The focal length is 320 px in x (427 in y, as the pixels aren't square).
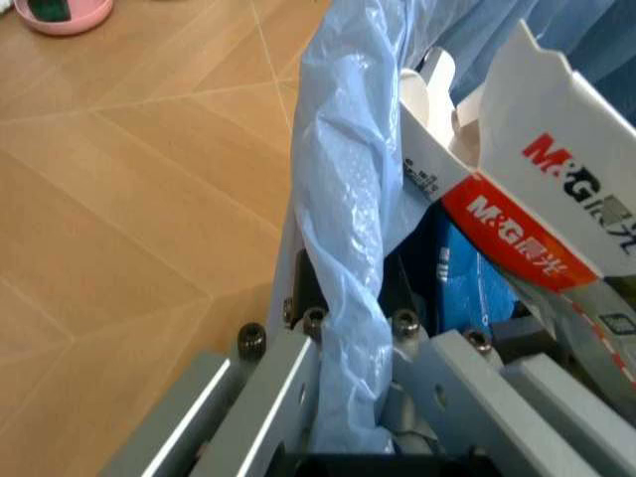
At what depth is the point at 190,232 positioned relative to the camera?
578 millimetres

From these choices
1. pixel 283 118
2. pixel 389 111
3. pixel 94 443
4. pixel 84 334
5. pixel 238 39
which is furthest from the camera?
pixel 238 39

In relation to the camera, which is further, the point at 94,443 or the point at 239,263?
the point at 239,263

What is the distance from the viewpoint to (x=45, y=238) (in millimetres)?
542

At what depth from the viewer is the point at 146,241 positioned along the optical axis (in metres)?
0.560

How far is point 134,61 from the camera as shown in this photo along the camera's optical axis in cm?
76.7

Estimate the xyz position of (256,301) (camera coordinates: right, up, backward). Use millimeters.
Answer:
(-97, -76, -534)

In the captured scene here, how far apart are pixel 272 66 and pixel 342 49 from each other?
30.42 inches

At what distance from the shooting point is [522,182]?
4.50 inches

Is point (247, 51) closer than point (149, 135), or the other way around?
point (149, 135)

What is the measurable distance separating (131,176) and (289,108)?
1.149 feet

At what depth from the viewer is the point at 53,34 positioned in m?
0.763

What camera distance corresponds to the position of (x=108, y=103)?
2.282ft

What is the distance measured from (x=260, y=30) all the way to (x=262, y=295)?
0.612 m

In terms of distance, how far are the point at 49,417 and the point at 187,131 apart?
44.4 centimetres

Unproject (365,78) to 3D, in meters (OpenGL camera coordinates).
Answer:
(0.016, 0.040, -0.105)

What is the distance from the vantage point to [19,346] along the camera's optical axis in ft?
1.523

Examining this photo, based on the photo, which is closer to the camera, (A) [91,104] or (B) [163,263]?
(B) [163,263]

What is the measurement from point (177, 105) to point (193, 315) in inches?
15.45

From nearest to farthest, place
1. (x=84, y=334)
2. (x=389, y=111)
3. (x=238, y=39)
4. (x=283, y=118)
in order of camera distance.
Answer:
1. (x=389, y=111)
2. (x=84, y=334)
3. (x=283, y=118)
4. (x=238, y=39)

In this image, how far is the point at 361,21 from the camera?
105mm

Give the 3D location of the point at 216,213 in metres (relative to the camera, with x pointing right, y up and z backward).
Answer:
(-0.185, 0.039, -0.601)
